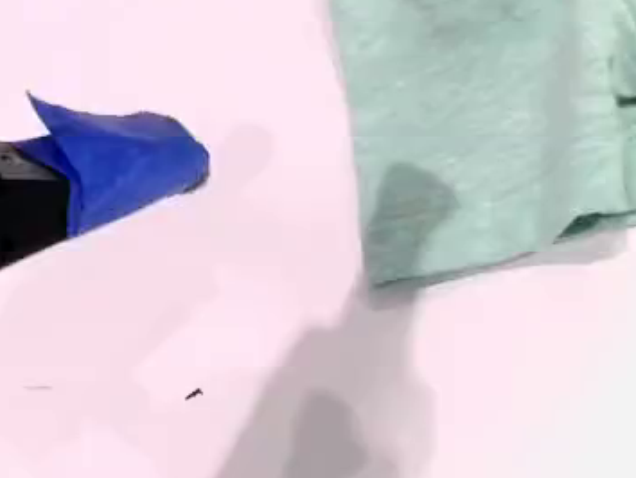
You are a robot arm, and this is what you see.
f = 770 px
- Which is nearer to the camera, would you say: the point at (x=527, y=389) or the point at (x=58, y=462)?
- the point at (x=527, y=389)
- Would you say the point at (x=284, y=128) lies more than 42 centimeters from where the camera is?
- no
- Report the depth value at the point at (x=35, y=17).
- 24.5 centimeters
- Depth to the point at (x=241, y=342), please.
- 17.8 centimeters
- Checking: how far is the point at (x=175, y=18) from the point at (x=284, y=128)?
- 5.7 centimeters
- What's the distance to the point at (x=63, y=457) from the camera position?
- 20.3 centimeters
